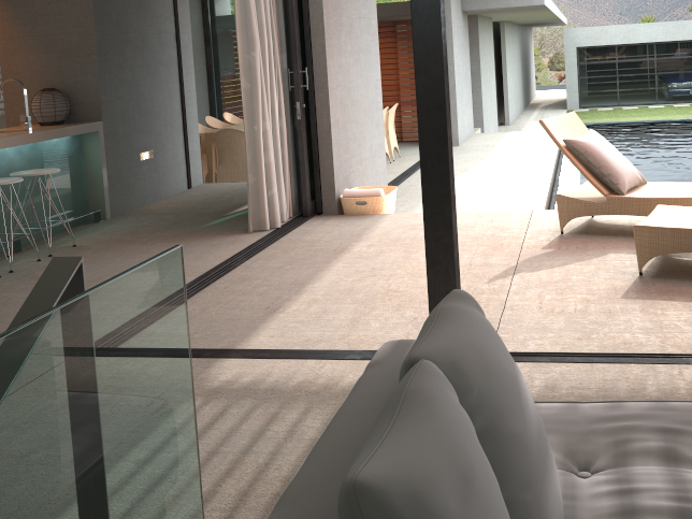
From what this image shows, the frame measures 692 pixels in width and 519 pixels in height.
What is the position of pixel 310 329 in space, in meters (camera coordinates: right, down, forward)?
(-0.18, 0.35, 4.94)

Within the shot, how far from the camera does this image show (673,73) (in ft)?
102

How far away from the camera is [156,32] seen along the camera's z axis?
9659 mm

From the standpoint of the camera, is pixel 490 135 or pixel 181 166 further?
pixel 490 135

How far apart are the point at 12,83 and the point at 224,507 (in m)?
6.76

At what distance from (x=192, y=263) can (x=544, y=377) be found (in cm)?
326

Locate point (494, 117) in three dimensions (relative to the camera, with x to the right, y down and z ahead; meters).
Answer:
(3.58, -3.39, 22.53)

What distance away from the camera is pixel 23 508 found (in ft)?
4.93

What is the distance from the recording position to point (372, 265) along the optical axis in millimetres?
6252

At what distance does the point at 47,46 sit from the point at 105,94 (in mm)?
686

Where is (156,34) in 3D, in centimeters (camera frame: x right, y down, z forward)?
(-197, -232, 966)

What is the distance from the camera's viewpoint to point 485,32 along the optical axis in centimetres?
2094

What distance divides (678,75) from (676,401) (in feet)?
102

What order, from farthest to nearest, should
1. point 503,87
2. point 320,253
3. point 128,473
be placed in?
1. point 503,87
2. point 320,253
3. point 128,473

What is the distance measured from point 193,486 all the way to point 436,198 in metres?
2.08

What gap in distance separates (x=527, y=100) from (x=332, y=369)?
32226 mm

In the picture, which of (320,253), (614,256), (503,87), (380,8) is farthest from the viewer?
(503,87)

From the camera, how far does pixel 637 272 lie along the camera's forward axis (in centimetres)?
561

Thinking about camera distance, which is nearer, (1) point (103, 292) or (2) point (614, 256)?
(1) point (103, 292)

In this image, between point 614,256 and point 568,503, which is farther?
point 614,256

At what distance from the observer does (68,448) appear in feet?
5.33

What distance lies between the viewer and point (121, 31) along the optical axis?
352 inches

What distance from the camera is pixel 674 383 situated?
3804mm
